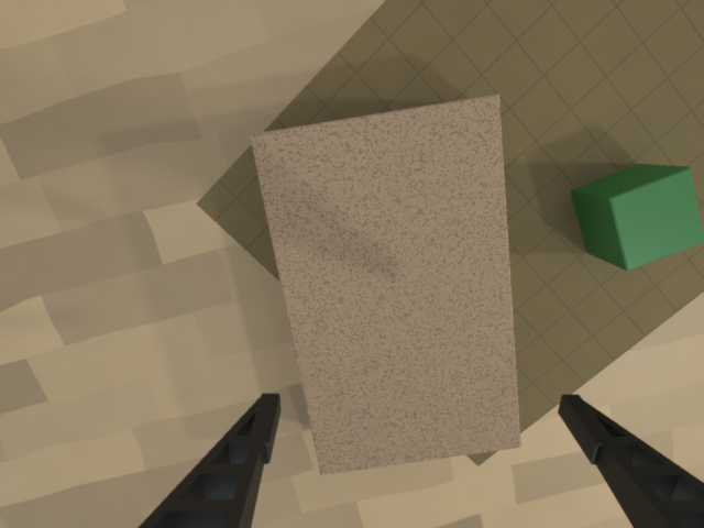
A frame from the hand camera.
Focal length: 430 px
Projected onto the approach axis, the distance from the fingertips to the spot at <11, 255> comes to 0.097 metres.
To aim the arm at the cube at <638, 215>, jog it 0.102 metres right and 0.045 metres up.
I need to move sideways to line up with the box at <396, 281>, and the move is 0.002 metres left.
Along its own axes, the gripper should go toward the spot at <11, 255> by 0.198 metres left and 0.015 metres up.
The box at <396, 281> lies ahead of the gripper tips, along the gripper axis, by 0.061 metres.
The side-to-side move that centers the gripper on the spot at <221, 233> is 0.089 metres left.
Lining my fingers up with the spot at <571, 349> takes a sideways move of 0.101 metres right.
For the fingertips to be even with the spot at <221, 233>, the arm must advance 0.099 metres.
